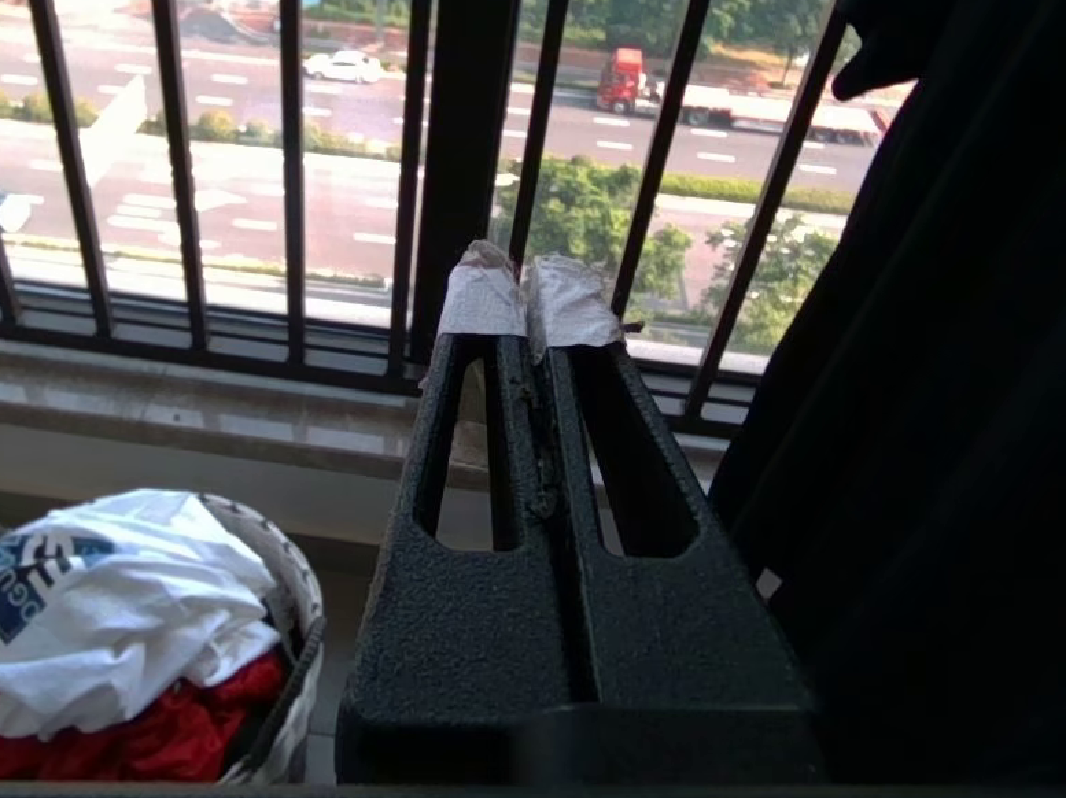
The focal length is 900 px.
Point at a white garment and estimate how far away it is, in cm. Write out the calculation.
Location: (104, 603)
Edges: (66, 508), (146, 707)
Span in the image = sqrt((146 - 66)^2 + (707 - 508)^2) = 214 px
Physical span ≈ 19.9 cm
Depth = focal length * physical span / span in the image = 900 * 19.9 / 214 = 83.7 cm
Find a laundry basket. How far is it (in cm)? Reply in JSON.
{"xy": [269, 765], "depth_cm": 79.7}
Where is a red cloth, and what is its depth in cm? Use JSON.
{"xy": [172, 745], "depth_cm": 75.5}
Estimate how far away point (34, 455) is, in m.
1.22
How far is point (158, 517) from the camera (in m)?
0.86
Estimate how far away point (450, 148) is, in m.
0.97
